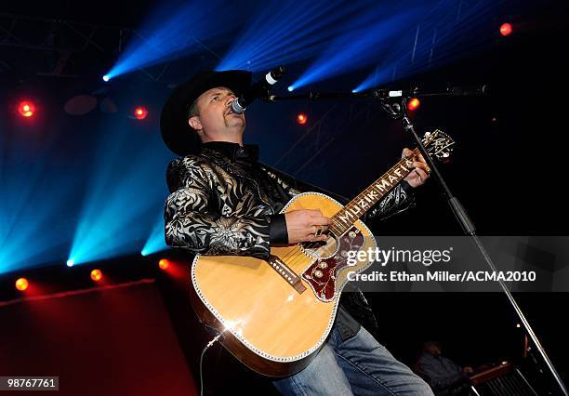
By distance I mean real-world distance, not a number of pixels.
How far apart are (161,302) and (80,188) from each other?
2.41 m

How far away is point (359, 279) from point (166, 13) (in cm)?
602

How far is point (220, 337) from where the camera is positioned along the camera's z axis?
2373 millimetres

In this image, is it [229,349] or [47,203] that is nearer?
[229,349]

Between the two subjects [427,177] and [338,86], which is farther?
[338,86]

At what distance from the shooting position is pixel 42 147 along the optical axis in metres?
7.46

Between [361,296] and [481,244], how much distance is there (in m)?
0.96

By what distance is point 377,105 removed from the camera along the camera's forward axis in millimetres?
10625

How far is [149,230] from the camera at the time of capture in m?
8.50

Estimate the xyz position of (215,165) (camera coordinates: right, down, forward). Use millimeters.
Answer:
(-430, -199, 2951)

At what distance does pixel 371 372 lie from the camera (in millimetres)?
2666

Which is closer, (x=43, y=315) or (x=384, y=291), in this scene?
(x=43, y=315)

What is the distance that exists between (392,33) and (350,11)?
1124mm

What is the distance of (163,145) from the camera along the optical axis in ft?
28.5

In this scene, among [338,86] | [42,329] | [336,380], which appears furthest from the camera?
[338,86]

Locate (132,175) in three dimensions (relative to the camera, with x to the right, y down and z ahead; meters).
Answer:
(-2.68, -0.40, 8.39)

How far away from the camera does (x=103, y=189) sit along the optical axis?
7922 millimetres

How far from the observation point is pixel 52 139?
7543mm

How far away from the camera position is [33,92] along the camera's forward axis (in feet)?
24.3

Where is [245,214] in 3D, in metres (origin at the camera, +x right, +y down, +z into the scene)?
(-0.23, 0.10, 2.78)

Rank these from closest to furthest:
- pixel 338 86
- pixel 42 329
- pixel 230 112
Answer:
pixel 230 112
pixel 42 329
pixel 338 86

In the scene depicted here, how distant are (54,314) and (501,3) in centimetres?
937

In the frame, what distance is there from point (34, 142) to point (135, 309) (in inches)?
124
